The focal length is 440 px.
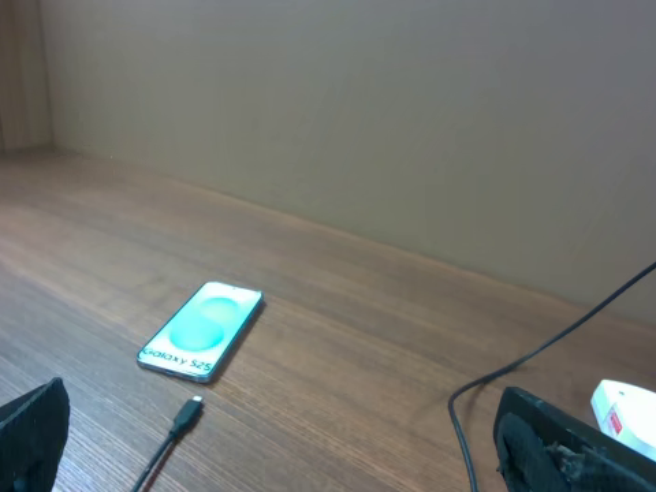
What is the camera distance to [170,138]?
0.790 metres

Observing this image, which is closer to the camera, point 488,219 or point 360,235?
point 488,219

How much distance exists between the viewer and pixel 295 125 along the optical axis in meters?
0.669

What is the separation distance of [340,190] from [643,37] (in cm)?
37.8

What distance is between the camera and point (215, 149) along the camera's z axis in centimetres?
75.2

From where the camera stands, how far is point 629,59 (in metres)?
0.481

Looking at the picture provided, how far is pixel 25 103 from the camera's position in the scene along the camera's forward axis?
0.864m

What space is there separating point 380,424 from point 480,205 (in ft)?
1.145

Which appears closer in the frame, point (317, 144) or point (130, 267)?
point (130, 267)

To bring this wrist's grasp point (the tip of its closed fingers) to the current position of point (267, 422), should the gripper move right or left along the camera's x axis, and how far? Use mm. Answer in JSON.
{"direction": "left", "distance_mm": 36}

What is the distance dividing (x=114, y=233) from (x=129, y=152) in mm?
339

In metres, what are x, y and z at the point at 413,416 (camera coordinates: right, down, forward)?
(0.067, 0.135, 0.359)

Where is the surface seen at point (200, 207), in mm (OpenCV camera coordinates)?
(-207, -63, 700)

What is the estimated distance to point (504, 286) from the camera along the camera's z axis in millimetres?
592

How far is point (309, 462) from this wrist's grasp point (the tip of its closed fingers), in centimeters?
23.6

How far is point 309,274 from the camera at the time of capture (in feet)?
1.800

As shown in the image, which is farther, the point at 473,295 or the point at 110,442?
the point at 473,295

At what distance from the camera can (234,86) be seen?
69.4cm

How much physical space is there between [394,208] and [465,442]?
0.365 metres

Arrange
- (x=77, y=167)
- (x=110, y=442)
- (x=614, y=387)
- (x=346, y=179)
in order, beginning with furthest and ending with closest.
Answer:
1. (x=77, y=167)
2. (x=346, y=179)
3. (x=614, y=387)
4. (x=110, y=442)

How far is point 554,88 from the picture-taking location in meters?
0.517

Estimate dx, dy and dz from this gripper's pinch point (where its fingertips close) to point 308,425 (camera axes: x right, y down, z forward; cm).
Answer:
(-0.5, 10.0, 23.7)

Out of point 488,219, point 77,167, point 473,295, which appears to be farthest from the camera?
point 77,167

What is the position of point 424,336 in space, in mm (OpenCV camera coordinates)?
(96, 92, 462)

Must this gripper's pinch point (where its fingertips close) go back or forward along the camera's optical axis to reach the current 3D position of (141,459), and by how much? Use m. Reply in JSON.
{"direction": "forward", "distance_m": 0.186}

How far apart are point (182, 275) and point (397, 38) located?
39.6cm

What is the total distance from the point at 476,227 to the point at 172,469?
0.472 meters
